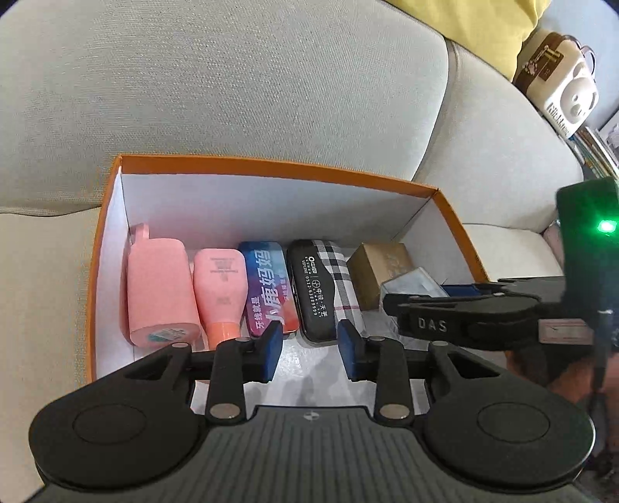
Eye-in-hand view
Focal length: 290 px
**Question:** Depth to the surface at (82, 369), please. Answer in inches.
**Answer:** Roughly 6.6in.

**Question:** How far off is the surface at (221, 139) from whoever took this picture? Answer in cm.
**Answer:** The depth is 27.1cm.

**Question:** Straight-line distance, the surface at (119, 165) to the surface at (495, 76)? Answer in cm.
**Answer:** approx 54.5cm

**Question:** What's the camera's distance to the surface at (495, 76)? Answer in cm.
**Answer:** Depth: 34.0cm.

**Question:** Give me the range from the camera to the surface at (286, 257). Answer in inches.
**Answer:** It's about 11.3in away.

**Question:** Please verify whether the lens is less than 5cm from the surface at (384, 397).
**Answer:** No

